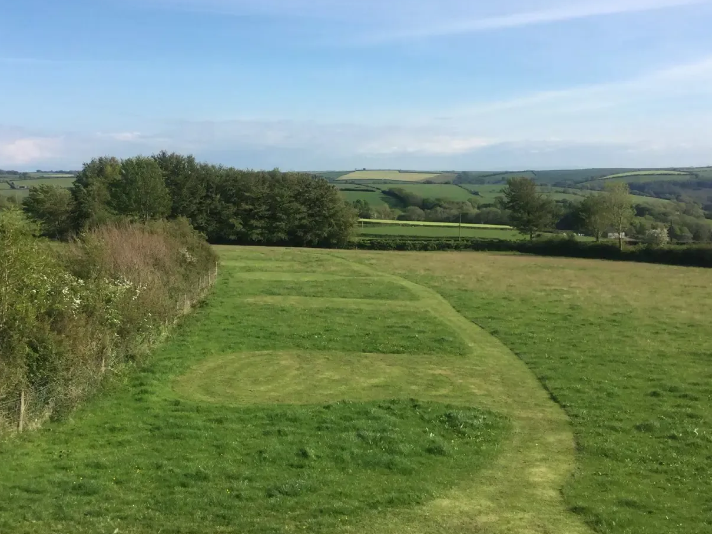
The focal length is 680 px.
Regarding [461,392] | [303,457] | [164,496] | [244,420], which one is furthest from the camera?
[461,392]

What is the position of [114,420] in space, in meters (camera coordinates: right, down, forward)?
(-6.60, 4.19, 18.07)

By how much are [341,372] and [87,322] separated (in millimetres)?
9319

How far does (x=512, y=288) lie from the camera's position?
53.3 m

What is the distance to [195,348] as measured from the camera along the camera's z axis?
91.0ft

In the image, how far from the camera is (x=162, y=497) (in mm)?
12783

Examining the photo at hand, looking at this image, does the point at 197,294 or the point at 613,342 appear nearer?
the point at 613,342

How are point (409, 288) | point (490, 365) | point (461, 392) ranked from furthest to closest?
point (409, 288)
point (490, 365)
point (461, 392)

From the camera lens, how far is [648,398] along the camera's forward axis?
22.5 meters

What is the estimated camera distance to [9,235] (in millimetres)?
18096

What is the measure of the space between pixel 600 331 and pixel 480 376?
12.2m

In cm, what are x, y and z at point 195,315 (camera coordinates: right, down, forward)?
(-870, 263, 3609)

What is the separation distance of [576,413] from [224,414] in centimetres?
1047

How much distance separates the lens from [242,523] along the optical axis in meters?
11.9

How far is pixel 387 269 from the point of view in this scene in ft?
219

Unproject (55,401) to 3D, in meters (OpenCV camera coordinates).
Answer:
(-8.05, 3.62, 17.57)

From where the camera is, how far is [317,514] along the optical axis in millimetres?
12572

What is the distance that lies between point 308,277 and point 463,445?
4019cm

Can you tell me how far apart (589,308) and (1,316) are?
35.3 metres

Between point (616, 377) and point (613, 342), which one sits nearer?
point (616, 377)

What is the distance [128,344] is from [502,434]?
13.6 metres

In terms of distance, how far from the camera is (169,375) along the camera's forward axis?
23290 millimetres

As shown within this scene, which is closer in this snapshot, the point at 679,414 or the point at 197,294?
the point at 679,414
